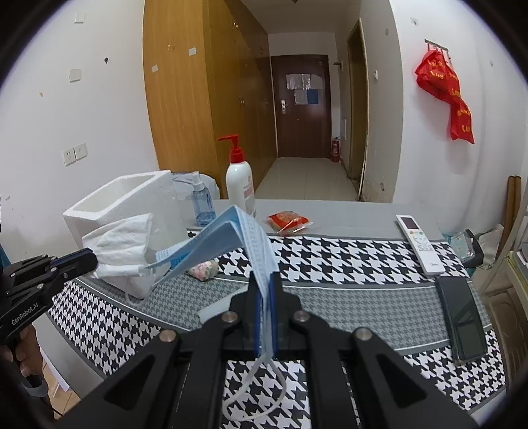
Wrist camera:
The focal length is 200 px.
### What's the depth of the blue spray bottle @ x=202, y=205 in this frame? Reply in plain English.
The blue spray bottle @ x=202, y=205 appears at a camera distance of 0.438 m.

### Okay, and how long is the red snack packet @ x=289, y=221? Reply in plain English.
The longest measurement of the red snack packet @ x=289, y=221 is around 0.080 m.

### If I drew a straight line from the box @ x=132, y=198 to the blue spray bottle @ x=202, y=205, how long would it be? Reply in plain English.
Measured in 3D, the distance from the box @ x=132, y=198 to the blue spray bottle @ x=202, y=205 is 0.197 m.

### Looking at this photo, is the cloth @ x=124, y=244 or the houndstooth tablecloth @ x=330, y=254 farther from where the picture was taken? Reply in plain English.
Between the cloth @ x=124, y=244 and the houndstooth tablecloth @ x=330, y=254, the more distant from the lens is the houndstooth tablecloth.

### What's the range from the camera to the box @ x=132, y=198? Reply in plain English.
The box @ x=132, y=198 lies at roughly 0.250 m from the camera.

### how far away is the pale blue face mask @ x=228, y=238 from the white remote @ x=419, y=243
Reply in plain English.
A straight line from the white remote @ x=419, y=243 to the pale blue face mask @ x=228, y=238 would be 0.375 m long.

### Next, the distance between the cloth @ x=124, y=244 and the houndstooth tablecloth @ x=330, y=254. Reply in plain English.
The vector from the cloth @ x=124, y=244 to the houndstooth tablecloth @ x=330, y=254 has a length of 0.316 m.

